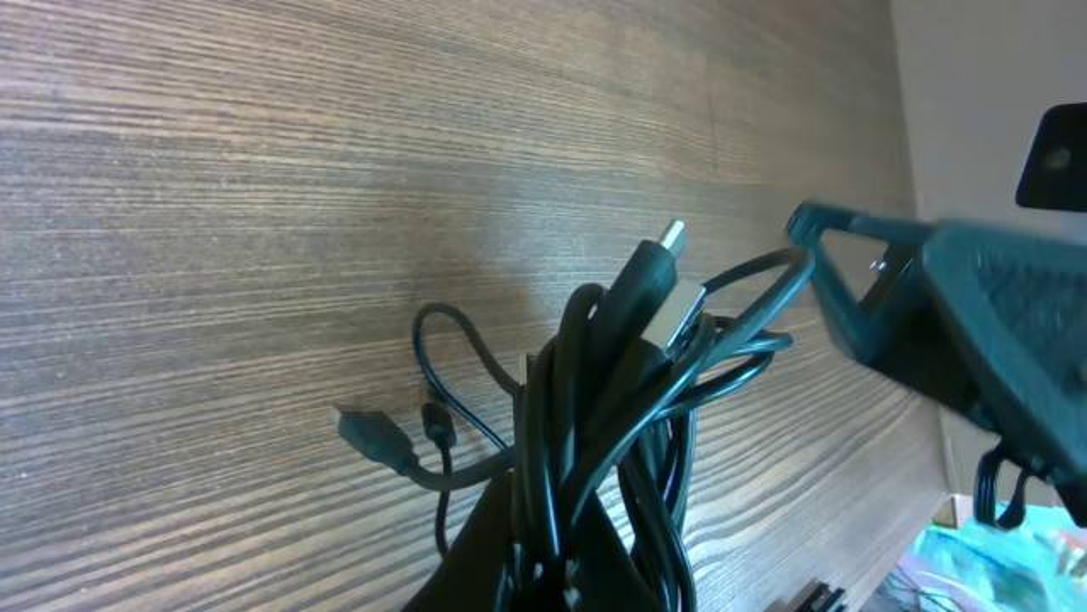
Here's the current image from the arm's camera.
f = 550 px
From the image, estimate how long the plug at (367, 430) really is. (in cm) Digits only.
3.6
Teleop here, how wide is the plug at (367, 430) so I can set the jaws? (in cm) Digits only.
1.7
